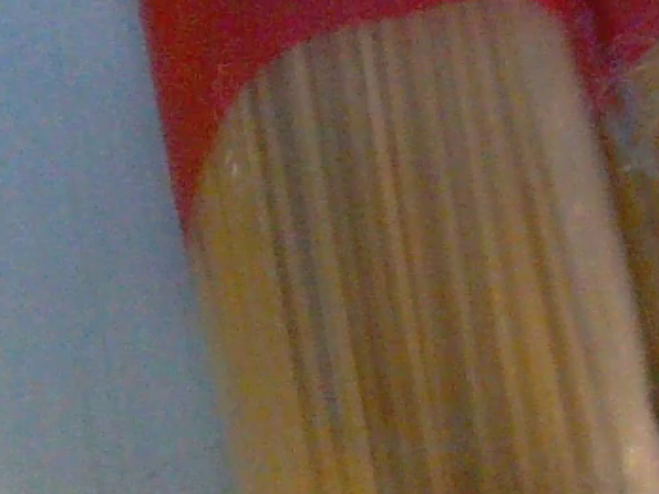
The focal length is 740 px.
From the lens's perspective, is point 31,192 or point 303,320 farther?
point 31,192

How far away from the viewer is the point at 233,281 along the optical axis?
11.4cm

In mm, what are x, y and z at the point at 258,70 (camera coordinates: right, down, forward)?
(-11, -29, 125)

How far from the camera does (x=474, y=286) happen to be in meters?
0.11

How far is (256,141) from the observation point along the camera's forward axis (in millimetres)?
122

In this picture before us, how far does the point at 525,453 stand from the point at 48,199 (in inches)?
3.76

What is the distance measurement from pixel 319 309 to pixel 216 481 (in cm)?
4.1

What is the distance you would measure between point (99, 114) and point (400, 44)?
6.0cm

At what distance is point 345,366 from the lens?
0.11m

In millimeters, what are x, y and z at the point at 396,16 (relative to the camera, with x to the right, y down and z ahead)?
(12, -39, 127)

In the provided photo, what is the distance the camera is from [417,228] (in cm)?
11.5

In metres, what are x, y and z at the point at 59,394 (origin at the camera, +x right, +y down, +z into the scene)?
(-0.046, 0.026, 0.131)

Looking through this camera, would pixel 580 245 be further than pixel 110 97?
No

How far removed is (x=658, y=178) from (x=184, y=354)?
9.4 cm

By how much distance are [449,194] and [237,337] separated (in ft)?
0.13

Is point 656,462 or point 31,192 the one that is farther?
point 31,192

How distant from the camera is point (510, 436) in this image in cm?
10.6

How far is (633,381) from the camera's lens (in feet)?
0.38

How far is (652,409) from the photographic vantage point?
12.6cm

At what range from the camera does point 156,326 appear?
0.448ft

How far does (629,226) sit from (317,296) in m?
0.06
